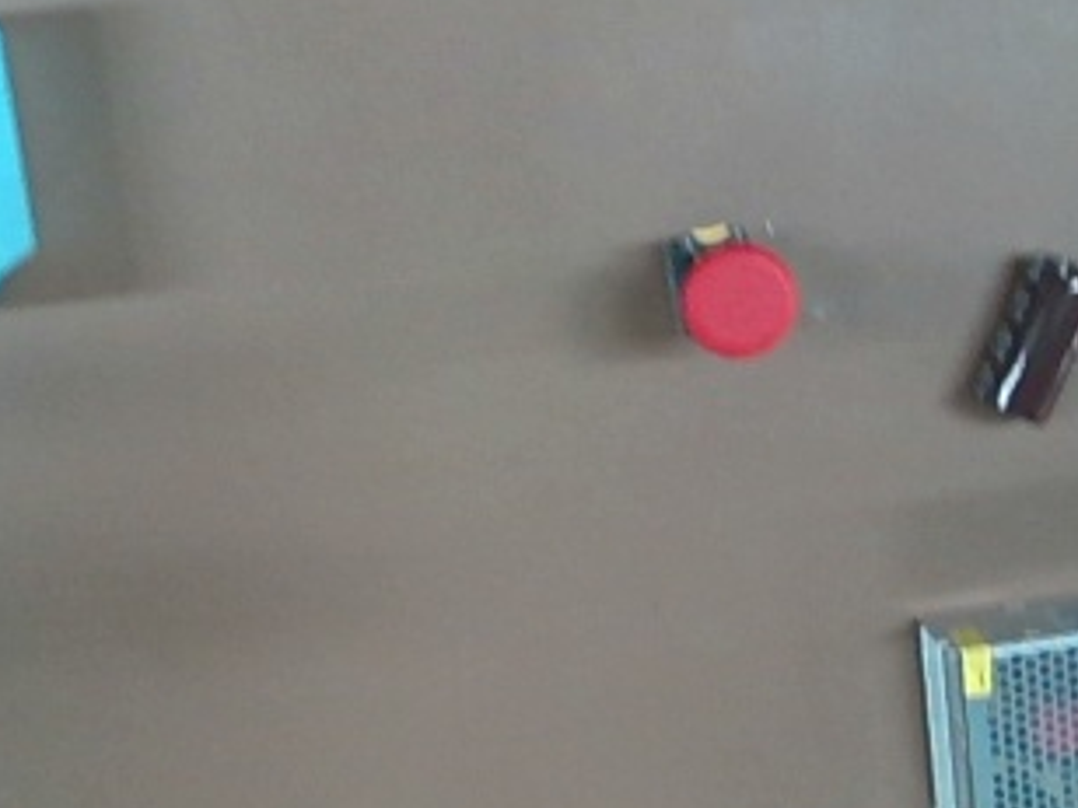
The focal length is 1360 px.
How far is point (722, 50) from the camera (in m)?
0.510
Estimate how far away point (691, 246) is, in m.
0.498
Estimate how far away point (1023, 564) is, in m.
0.543
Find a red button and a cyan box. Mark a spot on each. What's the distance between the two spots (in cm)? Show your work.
Red button: pixel (736, 299), depth: about 44.9 cm
Cyan box: pixel (8, 180), depth: about 49.5 cm
Gap across the image: about 26.0 cm
Depth gap = 49.5 - 44.9 = 4.6 cm
Straight-line distance = sqrt(gap across the image^2 + depth gap^2) = sqrt(26.0^2 + 4.6^2) = 26.4 cm
